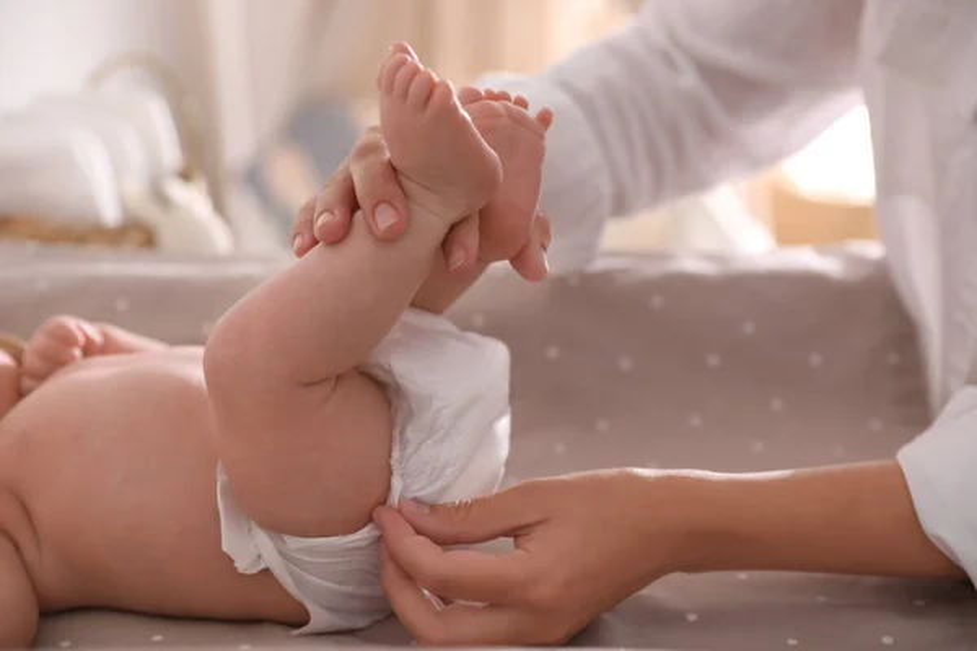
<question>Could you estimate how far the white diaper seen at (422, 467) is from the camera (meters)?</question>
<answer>Looks like 0.958 m.</answer>
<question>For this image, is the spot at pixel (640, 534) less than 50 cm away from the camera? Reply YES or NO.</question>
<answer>NO.</answer>
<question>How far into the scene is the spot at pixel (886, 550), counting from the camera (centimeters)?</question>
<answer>Depth: 97.6 cm.</answer>
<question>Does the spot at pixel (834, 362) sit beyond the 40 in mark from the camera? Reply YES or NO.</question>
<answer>YES.</answer>
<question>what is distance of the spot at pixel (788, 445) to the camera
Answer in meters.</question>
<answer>Depth: 1.210 m.</answer>
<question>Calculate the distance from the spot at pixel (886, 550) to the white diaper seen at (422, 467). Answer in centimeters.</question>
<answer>Somewhere around 26.5 cm.</answer>
